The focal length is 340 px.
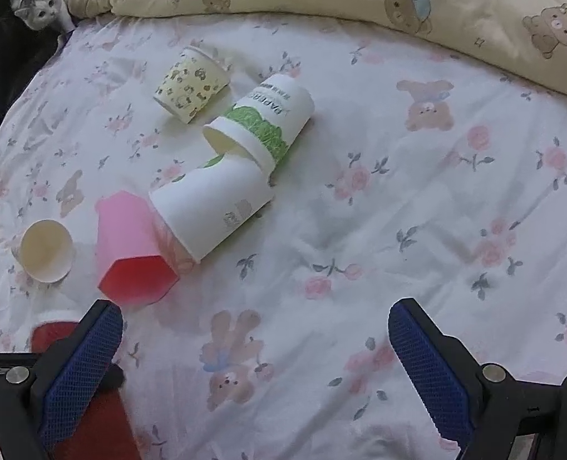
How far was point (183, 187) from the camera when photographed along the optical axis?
246 millimetres

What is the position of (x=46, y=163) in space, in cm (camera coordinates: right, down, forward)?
(-36.9, -10.1, 43.6)

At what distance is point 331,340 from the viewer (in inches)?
8.89

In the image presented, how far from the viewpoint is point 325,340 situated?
227mm

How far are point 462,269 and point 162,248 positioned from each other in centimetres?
24.3

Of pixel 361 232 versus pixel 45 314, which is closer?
pixel 361 232

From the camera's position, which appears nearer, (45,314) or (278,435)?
(278,435)

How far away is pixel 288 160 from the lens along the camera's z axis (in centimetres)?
30.0

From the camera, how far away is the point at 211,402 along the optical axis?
228mm

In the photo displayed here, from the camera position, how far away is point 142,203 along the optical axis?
30.9 centimetres

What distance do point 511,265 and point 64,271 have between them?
42.5 cm

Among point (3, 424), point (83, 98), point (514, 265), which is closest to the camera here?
point (3, 424)

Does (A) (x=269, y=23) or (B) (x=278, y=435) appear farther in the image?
(A) (x=269, y=23)

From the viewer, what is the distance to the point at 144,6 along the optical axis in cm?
49.9

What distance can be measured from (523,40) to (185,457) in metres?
0.448

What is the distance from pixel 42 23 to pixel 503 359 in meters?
1.174

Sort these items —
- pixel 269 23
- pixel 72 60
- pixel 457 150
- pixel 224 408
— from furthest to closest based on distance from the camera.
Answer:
pixel 72 60 > pixel 269 23 > pixel 457 150 > pixel 224 408

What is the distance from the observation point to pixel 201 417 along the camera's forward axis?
0.225 meters

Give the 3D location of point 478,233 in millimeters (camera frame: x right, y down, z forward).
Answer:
(139, 4, 217)

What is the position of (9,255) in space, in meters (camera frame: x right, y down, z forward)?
(-0.386, 0.044, 0.373)

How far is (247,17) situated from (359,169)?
299mm

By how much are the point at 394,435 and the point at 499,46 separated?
32.4 centimetres

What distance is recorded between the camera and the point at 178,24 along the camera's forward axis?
48.3 cm
